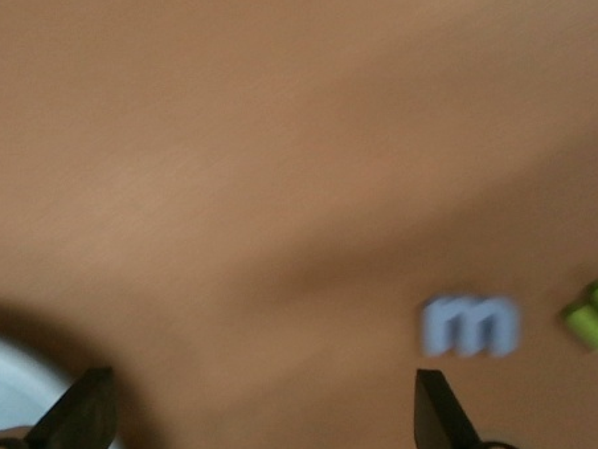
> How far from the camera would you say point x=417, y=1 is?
From where the picture was taken, point x=417, y=1 is about 8.1 in away.
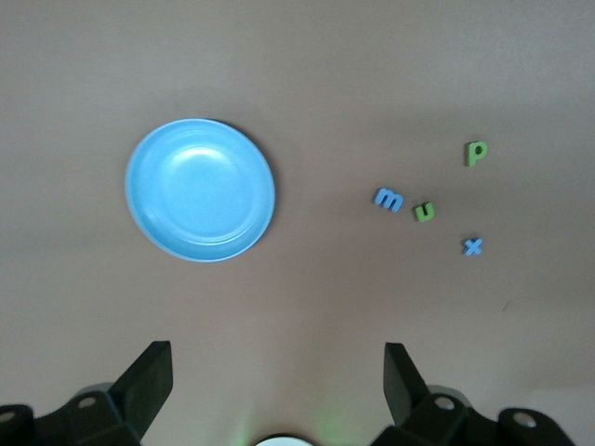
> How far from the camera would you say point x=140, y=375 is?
From where the picture was taken, point x=140, y=375 is about 4.8 in away.
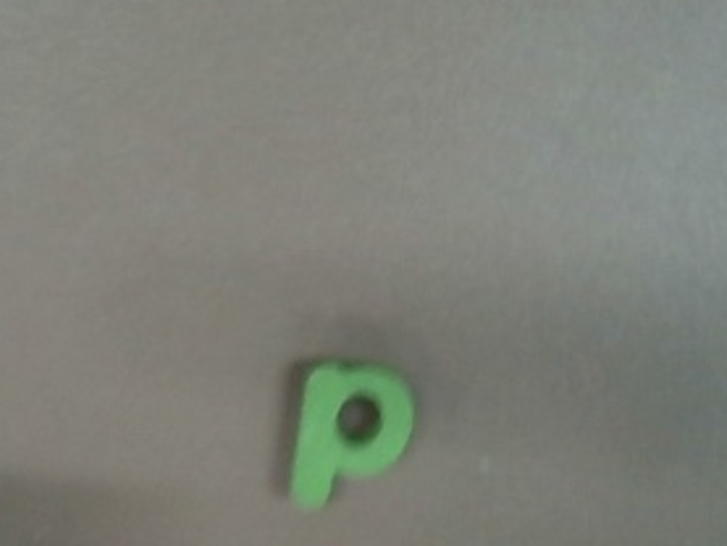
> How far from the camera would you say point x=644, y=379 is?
From where the picture was taken, point x=644, y=379 is about 9.5 in away.
